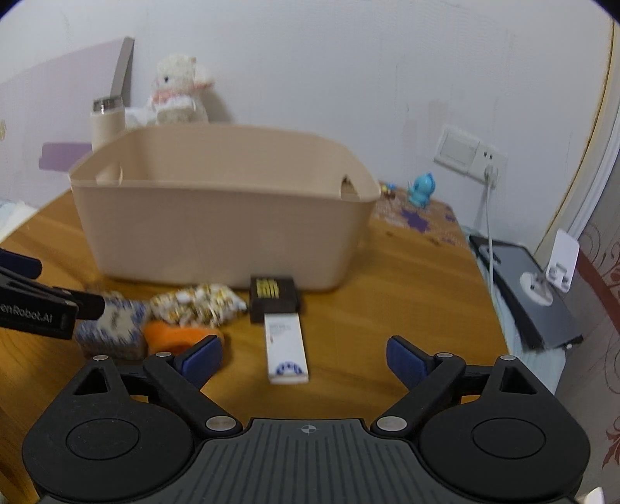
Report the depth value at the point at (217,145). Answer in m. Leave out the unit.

0.359

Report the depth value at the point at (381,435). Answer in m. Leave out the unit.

0.055

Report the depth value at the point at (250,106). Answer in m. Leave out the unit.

0.565

